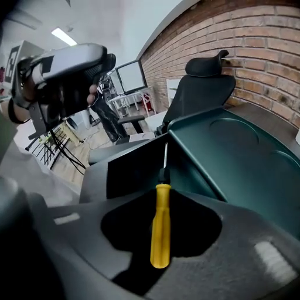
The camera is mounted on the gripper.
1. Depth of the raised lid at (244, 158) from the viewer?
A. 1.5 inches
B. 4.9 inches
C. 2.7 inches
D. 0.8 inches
C
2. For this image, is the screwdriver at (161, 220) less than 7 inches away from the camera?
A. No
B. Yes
B
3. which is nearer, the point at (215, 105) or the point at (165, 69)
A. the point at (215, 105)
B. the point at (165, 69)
A
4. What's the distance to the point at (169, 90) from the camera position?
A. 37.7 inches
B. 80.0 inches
A
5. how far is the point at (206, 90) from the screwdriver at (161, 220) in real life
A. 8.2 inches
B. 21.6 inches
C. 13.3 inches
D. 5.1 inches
B
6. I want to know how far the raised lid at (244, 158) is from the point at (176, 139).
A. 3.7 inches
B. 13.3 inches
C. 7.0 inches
A
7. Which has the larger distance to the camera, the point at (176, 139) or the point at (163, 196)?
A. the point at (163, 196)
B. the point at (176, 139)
B
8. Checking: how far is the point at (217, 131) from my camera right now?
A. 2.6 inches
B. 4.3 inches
B
